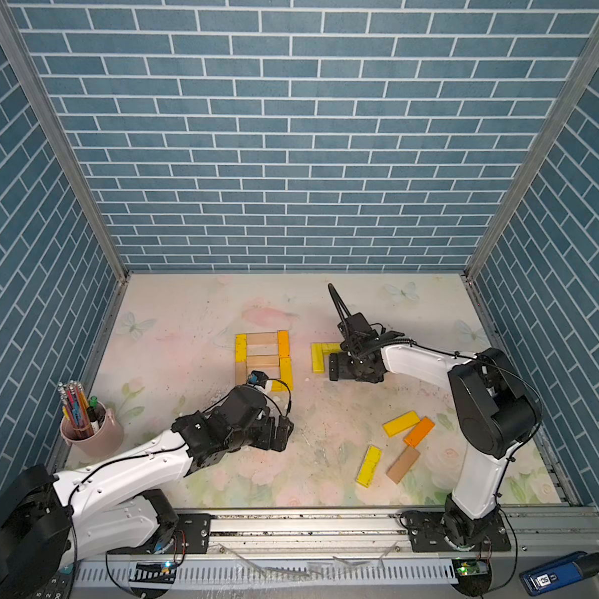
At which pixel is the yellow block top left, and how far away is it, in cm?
(241, 340), 105.2 cm
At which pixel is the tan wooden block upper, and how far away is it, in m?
(253, 339), 1.056 m
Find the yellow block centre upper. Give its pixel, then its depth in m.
(286, 368), 0.994 m
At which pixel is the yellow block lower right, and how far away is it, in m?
(366, 471), 0.827 m
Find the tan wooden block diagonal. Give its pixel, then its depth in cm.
(251, 360), 100.8 cm
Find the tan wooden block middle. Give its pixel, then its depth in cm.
(240, 368), 99.6 cm
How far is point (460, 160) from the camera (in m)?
0.972
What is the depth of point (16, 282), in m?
0.775
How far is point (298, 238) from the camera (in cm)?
116.2
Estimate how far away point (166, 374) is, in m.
1.000
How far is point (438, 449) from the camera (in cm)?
87.0
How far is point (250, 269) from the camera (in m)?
1.276
